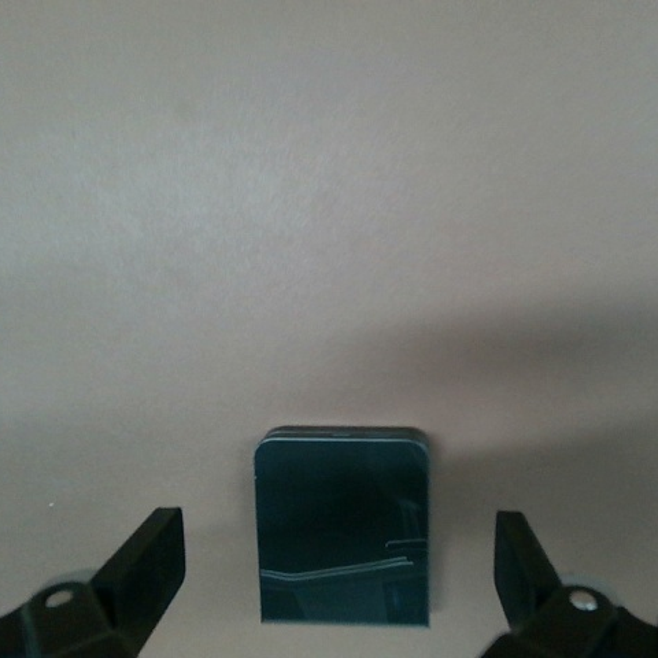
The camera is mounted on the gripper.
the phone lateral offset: Left: 0.003 meters.
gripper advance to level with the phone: 0.051 meters.
